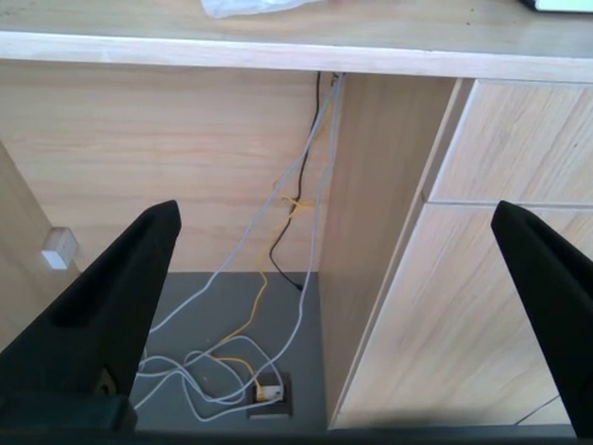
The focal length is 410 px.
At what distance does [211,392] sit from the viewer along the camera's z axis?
40.63 inches

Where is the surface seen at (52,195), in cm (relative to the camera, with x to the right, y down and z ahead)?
(-60.6, -6.5, 102.1)

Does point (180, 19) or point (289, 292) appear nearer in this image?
point (180, 19)

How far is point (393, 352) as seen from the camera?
61.9cm

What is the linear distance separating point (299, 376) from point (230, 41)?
94.7cm

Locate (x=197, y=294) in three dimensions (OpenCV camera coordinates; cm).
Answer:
(-29.4, 21.6, 120.0)

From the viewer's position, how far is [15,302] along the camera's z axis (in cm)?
97.6

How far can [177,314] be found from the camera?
1.163 metres

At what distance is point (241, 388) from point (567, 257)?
1.043m

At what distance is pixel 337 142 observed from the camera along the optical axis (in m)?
0.846

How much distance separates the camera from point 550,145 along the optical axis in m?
0.348

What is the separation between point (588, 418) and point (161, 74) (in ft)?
2.799

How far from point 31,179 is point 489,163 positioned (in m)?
1.019

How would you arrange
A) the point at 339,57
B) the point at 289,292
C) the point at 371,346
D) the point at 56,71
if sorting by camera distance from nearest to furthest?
1. the point at 339,57
2. the point at 371,346
3. the point at 56,71
4. the point at 289,292

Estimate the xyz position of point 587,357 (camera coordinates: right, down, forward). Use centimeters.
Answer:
(6.1, 2.8, 8.2)

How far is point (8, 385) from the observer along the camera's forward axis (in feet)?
0.224

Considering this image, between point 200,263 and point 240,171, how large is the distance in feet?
1.292

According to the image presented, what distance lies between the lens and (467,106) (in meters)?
0.313

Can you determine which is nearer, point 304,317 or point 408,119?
point 408,119

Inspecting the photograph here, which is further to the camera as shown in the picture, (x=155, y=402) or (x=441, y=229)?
(x=155, y=402)

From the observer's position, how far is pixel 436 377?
0.702 m

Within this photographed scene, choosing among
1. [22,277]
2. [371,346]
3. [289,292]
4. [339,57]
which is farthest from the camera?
[289,292]

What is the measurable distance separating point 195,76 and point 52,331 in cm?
78.9
